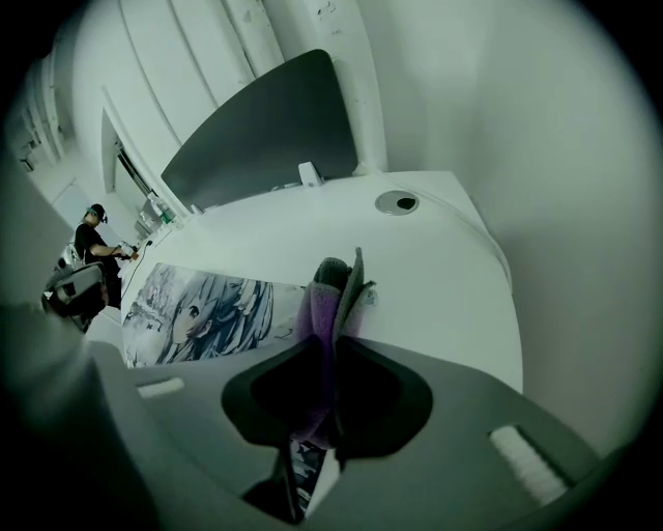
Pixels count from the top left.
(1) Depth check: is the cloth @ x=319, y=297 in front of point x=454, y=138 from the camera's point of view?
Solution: yes
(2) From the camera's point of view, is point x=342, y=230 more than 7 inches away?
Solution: yes
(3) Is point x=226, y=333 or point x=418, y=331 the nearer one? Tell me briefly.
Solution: Point x=418, y=331 is nearer the lens.
